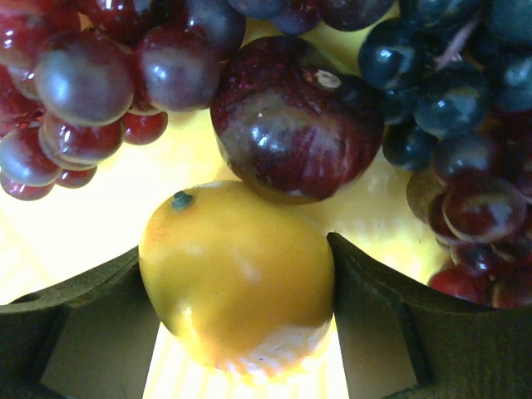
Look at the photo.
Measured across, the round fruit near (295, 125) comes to 48 mm.
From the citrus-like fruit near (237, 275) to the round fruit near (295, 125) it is 46 mm.
